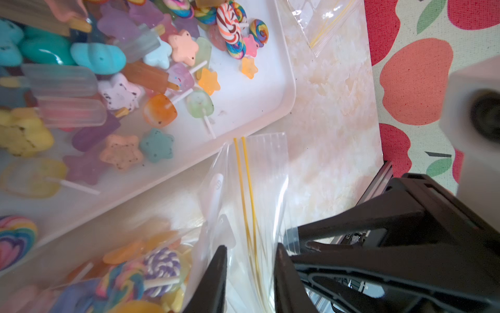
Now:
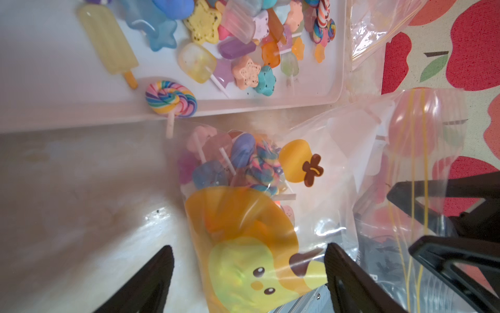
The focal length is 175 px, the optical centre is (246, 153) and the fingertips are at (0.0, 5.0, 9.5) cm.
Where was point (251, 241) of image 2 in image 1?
out of view
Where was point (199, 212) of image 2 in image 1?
out of view
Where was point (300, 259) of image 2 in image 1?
out of view
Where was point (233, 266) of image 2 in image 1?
out of view
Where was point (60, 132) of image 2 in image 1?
out of view
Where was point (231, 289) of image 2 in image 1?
out of view
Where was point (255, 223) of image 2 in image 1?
out of view
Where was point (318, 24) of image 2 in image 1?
[226, 41]
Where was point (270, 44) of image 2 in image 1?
[157, 97]
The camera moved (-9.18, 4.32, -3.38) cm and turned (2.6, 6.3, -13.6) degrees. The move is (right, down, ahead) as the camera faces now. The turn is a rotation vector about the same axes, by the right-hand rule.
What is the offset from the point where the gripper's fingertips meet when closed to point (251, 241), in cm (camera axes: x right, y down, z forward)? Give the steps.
Same point in image 1: out of view, so can't triangulate
Estimated depth ≈ 9.7 cm
Right of the camera ≈ 0.3 cm
Down from the camera ≈ 4.6 cm
Offset = (right, down, depth) − fingertips = (0.3, 4.6, 9.7) − (0.0, 5.0, 9.5) = (0.3, -0.4, 0.2) cm
Would closing now pinch that exact spot? yes
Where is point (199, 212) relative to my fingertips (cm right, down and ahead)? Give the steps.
Same point in image 1: out of view, so can't triangulate
Estimated depth ≈ 10.2 cm
Right of the camera ≈ -2.8 cm
Down from the camera ≈ 3.2 cm
Offset = (right, down, depth) − fingertips = (-2.8, 3.2, 10.2) − (0.0, 5.0, 9.5) = (-2.8, -1.8, 0.7) cm
Would closing now pinch that exact spot? maybe
